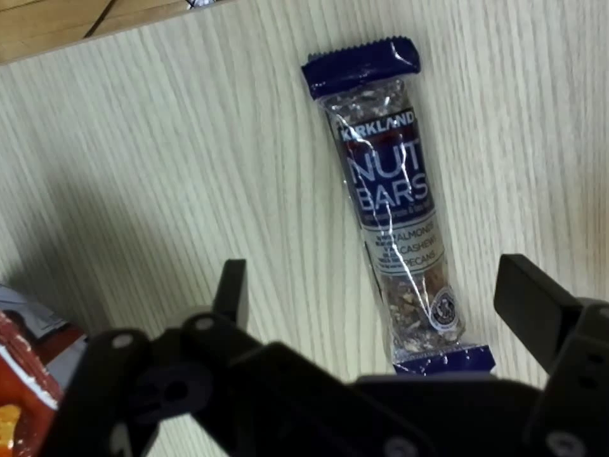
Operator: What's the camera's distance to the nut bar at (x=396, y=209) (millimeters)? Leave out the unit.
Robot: 196
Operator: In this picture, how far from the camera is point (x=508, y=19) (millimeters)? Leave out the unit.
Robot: 192
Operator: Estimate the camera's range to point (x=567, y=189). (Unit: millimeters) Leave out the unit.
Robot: 214
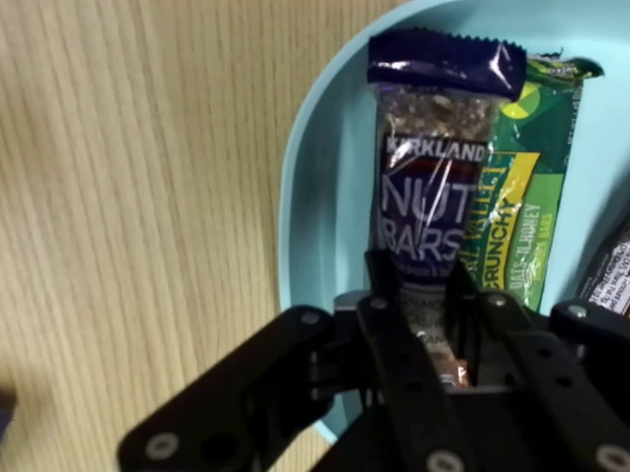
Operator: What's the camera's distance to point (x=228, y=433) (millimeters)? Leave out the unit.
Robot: 83
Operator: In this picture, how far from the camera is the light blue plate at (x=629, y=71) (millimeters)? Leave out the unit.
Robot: 174
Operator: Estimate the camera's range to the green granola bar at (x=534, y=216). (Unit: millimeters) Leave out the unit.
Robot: 175
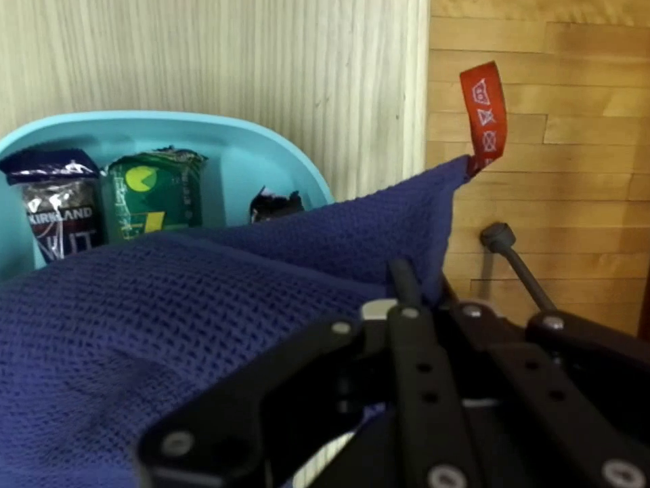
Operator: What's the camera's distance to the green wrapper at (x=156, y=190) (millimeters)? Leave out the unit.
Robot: 240
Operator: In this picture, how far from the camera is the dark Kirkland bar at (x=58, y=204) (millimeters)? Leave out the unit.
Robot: 235
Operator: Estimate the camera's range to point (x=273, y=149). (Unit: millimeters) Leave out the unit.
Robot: 250
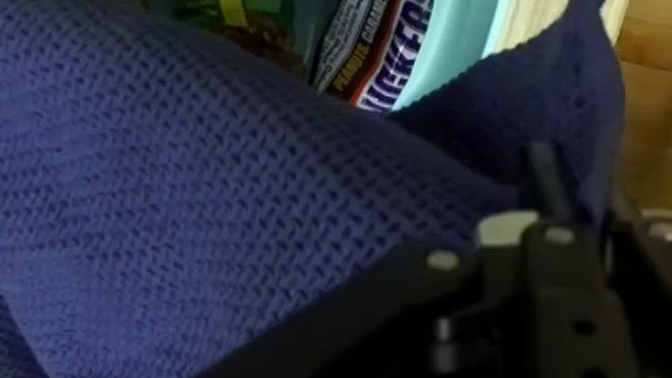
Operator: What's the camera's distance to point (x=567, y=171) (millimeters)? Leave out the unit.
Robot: 151
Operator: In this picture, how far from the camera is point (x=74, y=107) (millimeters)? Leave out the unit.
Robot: 205
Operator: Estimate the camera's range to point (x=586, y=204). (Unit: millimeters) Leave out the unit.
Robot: 140
